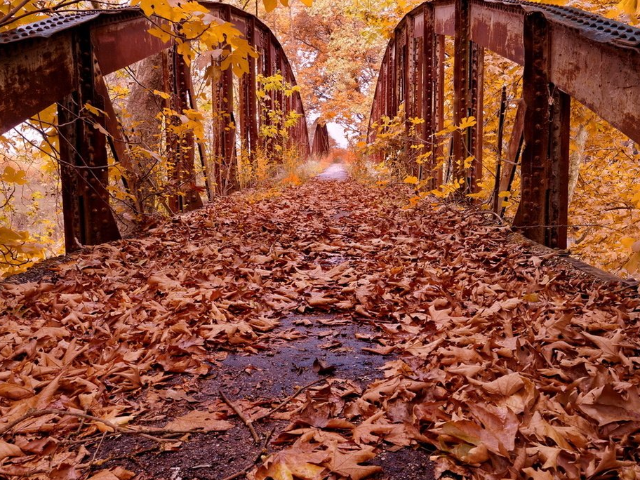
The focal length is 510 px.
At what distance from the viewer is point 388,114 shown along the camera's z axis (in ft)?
44.4

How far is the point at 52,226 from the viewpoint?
983 cm

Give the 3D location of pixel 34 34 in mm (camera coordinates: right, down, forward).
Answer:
(-1804, -1299, 3203)

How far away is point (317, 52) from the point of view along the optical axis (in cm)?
3289

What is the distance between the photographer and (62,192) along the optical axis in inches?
158

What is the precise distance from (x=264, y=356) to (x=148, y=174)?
3016 mm

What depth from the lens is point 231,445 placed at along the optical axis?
156 centimetres

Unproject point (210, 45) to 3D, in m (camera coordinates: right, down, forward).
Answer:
(-0.76, -1.35, 3.52)

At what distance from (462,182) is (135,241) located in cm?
360

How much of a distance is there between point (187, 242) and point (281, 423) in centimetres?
292

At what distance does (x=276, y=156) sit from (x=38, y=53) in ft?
30.0

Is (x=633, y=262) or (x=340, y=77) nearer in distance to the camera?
(x=633, y=262)

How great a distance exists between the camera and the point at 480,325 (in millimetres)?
2321

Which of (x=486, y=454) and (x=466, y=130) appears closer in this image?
(x=486, y=454)

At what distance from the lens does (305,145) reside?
2388 cm

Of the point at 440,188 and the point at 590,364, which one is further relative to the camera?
the point at 440,188

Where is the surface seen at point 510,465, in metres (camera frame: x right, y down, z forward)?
(0.50, 0.59, 1.36)

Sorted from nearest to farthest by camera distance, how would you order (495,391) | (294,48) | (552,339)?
1. (495,391)
2. (552,339)
3. (294,48)

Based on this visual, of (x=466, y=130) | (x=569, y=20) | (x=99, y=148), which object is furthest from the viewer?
(x=466, y=130)

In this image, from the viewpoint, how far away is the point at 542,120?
3.62 metres

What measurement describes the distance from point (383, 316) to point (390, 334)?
304mm

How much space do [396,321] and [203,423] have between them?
1251 millimetres

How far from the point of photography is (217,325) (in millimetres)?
2502
